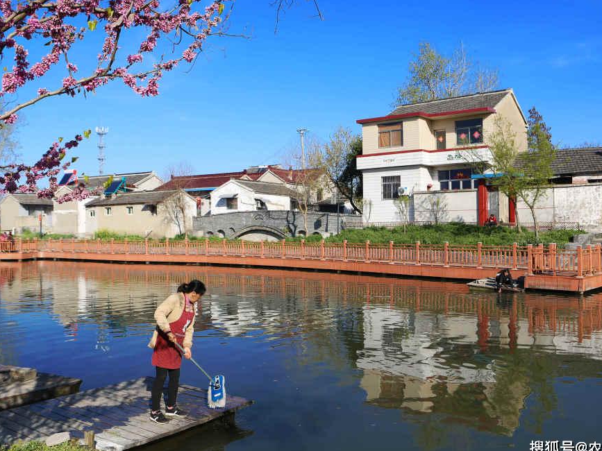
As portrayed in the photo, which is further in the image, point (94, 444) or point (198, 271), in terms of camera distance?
point (198, 271)

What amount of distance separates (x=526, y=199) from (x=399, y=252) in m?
8.57

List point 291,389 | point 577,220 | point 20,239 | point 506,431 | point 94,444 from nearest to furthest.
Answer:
point 94,444 → point 506,431 → point 291,389 → point 577,220 → point 20,239

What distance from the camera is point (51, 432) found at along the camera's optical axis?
23.5ft

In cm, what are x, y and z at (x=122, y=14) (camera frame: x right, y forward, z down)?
(-181, 596, -214)

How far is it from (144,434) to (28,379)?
3645 millimetres

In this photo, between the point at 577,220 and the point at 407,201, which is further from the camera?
the point at 407,201

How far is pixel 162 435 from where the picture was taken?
7.15 metres

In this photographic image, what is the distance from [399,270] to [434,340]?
47.9ft

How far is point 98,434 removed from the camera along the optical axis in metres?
7.12

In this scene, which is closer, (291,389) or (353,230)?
(291,389)

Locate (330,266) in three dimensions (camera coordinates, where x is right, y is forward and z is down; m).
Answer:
(1.60, 31.73, 2.22)

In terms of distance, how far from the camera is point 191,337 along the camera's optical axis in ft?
25.5

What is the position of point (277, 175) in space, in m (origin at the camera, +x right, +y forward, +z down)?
(-2.48, 61.42, -5.31)

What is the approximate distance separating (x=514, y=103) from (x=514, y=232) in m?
14.0

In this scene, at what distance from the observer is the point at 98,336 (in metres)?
14.9

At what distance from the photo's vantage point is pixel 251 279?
95.5 ft

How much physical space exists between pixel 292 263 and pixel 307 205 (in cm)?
1469

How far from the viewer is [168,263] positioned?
40.7 meters

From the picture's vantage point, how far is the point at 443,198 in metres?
36.2

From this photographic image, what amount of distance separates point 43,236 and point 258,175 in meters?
22.5

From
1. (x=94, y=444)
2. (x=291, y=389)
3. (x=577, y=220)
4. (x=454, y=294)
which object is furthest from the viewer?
(x=577, y=220)

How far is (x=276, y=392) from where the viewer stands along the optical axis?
32.0 ft
